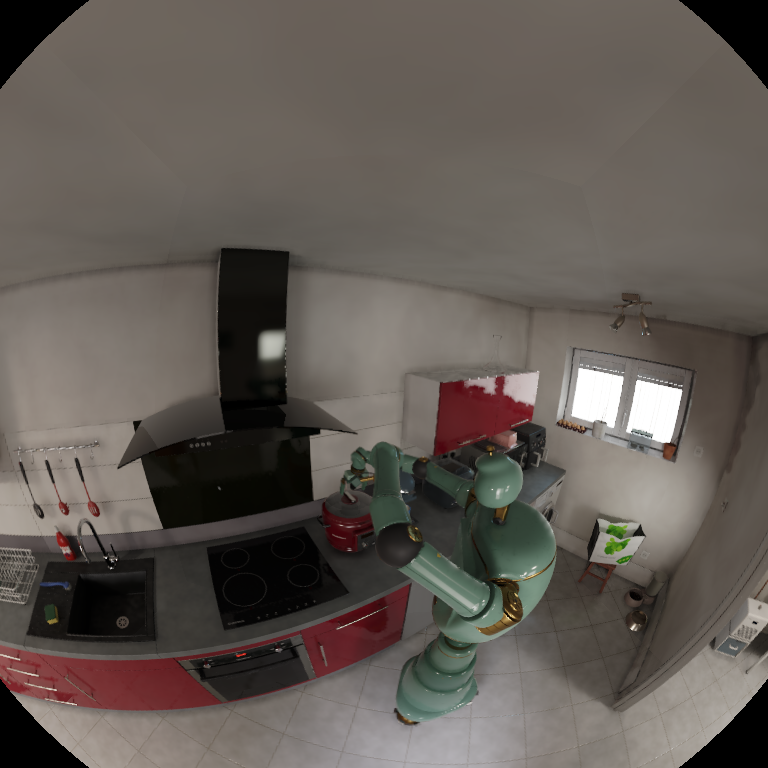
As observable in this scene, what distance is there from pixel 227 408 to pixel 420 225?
92.0cm

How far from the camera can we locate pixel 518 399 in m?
2.088

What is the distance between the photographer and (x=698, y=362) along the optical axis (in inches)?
50.07

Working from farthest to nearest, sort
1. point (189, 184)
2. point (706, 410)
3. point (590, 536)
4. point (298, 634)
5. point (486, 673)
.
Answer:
point (590, 536) → point (706, 410) → point (486, 673) → point (298, 634) → point (189, 184)

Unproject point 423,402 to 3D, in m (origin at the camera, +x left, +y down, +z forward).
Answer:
(-0.231, 0.108, 1.693)

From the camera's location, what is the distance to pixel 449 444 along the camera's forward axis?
1.696 metres

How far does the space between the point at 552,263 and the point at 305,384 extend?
1.259 meters

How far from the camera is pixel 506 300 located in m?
2.314

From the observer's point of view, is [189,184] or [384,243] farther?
[384,243]

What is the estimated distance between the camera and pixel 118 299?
854mm

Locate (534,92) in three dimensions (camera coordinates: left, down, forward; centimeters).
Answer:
(-16.3, -31.5, 17.0)

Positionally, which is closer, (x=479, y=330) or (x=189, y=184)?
(x=189, y=184)

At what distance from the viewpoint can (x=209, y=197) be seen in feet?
1.493

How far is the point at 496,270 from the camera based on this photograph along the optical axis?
1.186 m

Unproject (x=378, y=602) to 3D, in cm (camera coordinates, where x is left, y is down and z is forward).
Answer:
(2.7, 106.1, 114.1)

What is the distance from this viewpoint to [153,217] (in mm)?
477

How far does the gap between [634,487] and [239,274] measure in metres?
3.095

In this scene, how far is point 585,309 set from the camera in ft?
6.673

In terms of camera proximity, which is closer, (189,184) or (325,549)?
(189,184)

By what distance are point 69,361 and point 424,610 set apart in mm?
2315

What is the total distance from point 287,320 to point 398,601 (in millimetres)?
1550

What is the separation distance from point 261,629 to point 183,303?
1.417 meters

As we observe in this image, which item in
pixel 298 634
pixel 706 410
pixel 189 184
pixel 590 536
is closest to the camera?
pixel 189 184
